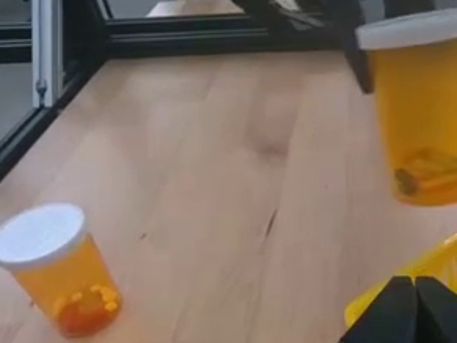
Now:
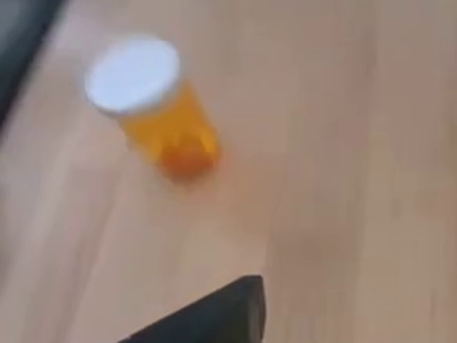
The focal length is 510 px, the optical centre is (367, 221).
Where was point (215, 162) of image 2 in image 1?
[114, 318]
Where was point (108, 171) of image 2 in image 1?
[4, 330]
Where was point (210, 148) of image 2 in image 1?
[110, 304]
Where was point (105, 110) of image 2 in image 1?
[6, 263]
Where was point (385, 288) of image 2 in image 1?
out of view
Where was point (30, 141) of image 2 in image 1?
out of view
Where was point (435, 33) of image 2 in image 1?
[328, 204]
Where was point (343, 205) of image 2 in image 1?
out of view
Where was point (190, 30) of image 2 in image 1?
[110, 205]
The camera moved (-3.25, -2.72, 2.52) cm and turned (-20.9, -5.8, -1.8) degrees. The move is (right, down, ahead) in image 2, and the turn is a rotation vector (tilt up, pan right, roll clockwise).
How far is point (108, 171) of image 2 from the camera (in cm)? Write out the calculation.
Match in image 1: (4, 330)
Lens distortion: small
Corrected for the turn = (4, 330) rotated by (20.9, 5.8, 1.8) degrees = (79, 131)
Parallax in y = 131 - 171 = -40 px
Pixels from centre = 131 - 221 = -90 px
Depth = (focal length * move down - pixels from centre * move ahead) / parallax = (510 * (-2.72) - (-90) * 2.52) / (-40) = (-1387.2 - (-226.8)) / (-40) = -1160.4 / (-40) = 29.0 cm
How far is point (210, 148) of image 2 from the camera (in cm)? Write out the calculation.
Match in image 1: (110, 304)
Lens distortion: small
Corrected for the turn = (110, 304) rotated by (20.9, 5.8, 1.8) degrees = (170, 109)
Parallax in x = 170 - 210 = -40 px
Pixels from centre = 170 - 367 = -197 px
Depth = (focal length * move right - pixels from centre * move ahead) / parallax = (510 * (-3.25) - (-197) * 2.52) / (-40) = (-1657.5 - (-496.44)) / (-40) = -1161.06 / (-40) = 29.0 cm
